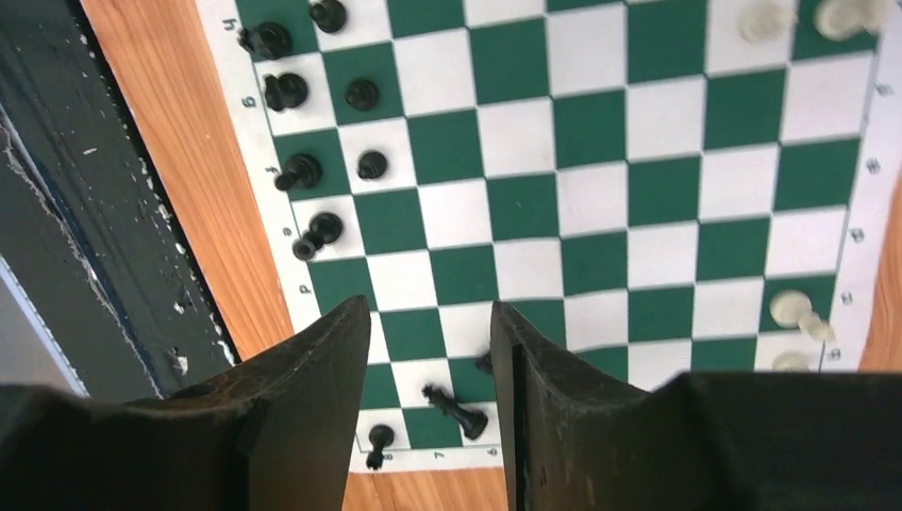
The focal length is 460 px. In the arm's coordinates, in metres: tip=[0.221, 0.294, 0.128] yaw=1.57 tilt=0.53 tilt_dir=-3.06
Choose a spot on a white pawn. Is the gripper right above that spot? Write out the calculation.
White pawn: at (768, 20)
Where the gripper would land: (447, 216)
Offset right in the picture: about 0.147 m
Offset up in the picture: about 0.095 m
Picture right, in the arm's axes = (cos(yaw), sin(yaw)) = (cos(1.57), sin(1.57)) = (0.001, 1.000)
Picture up, in the arm's axes = (-sin(yaw), cos(yaw)) = (-1.000, 0.001)
Move = offset right * picture right + offset up * picture up = 0.147 * (0.001, 1.000) + 0.095 * (-1.000, 0.001) = (-0.095, 0.147) m
Goal = tip + move = (0.221, 0.294) + (-0.095, 0.147) = (0.126, 0.441) m
Length of the move = sqrt((-0.095)^2 + 0.147^2) = 0.175 m
Lined up (within 0.02 m)? 0.175 >= 0.02, so no
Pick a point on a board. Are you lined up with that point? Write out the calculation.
Board: at (637, 180)
Where the gripper would land: (447, 216)
Offset right in the picture: about 0.100 m
Offset up in the picture: about 0.021 m
Picture right, in the arm's axes = (cos(yaw), sin(yaw)) = (cos(1.57), sin(1.57)) = (0.001, 1.000)
Picture up, in the arm's axes = (-sin(yaw), cos(yaw)) = (-1.000, 0.001)
Move = offset right * picture right + offset up * picture up = 0.100 * (0.001, 1.000) + 0.021 * (-1.000, 0.001) = (-0.021, 0.100) m
Goal = tip + move = (0.221, 0.294) + (-0.021, 0.100) = (0.200, 0.394) m
Length of the move = sqrt((-0.021)^2 + 0.100^2) = 0.102 m
Lined up (within 0.02 m)? 0.102 >= 0.02, so no
